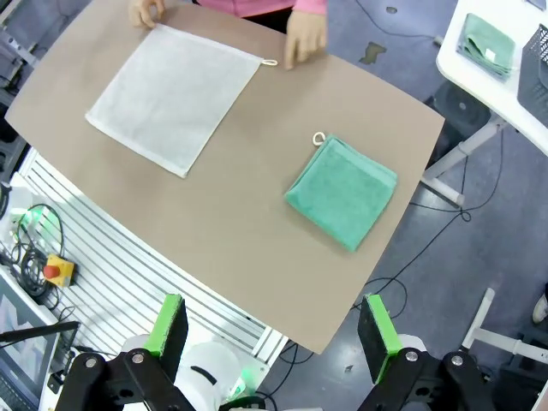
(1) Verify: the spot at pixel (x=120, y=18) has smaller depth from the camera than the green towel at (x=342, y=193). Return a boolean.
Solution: False
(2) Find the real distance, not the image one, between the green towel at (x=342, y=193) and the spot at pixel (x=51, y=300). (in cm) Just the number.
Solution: 89
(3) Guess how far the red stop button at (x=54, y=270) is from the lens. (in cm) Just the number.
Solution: 68
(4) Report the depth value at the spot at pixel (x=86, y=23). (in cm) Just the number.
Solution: 76
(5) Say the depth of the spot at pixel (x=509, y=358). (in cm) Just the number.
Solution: 129
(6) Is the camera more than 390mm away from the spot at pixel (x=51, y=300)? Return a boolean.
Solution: True
